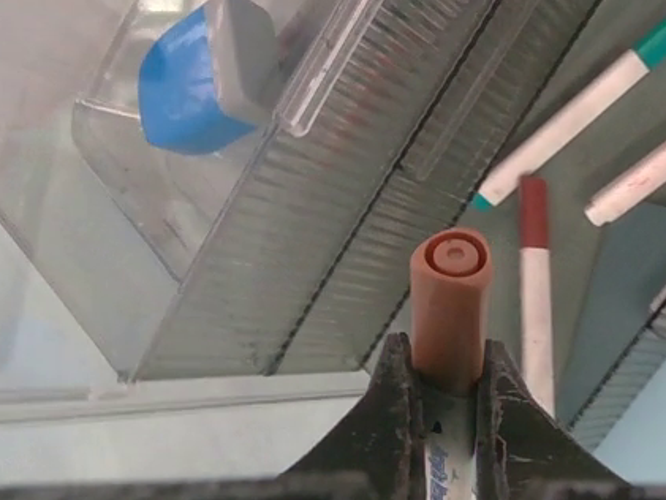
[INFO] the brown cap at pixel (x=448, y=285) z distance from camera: 4 in.
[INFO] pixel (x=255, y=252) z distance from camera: 8 in.
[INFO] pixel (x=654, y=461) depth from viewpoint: 9 in.
